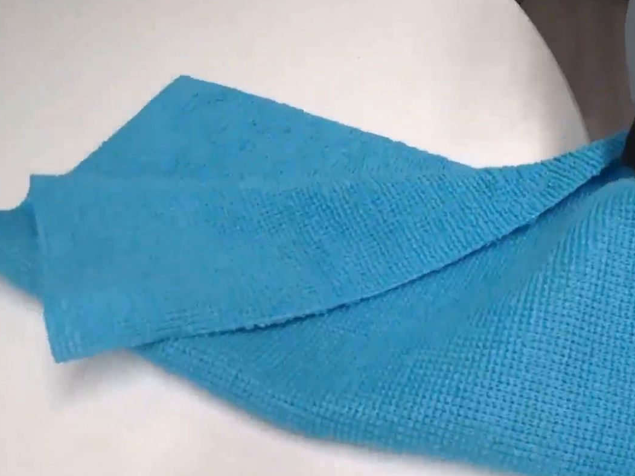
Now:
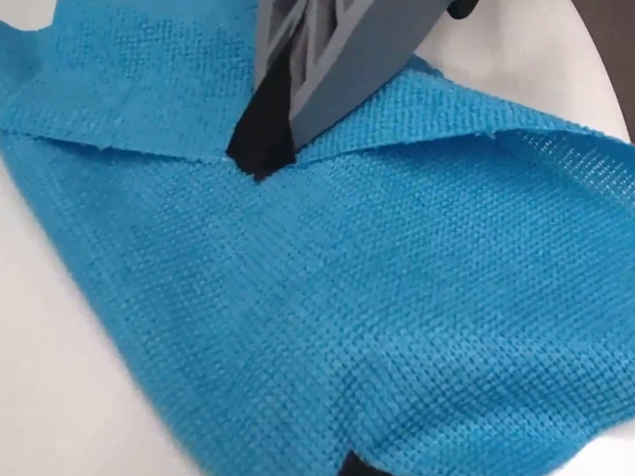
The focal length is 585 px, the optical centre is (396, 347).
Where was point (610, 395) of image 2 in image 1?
[555, 463]
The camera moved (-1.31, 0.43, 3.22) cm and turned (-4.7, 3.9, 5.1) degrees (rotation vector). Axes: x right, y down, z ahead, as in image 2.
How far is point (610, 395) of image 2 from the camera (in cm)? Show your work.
Match in image 1: (555, 463)
Lens distortion: small
With the camera's turn undone = (555, 463) rotated by (4.7, -3.9, -5.1) degrees = (519, 400)
Disparity in x = 519 - 610 = -91 px
Pixels from centre = 519 - 396 = 123 px
Depth = (focal length * move right - pixels from centre * move ahead) / disparity = (585 * (-1.31) - 123 * 3.22) / (-91) = (-766.35 - 396.06) / (-91) = -1162.41 / (-91) = 12.8 cm
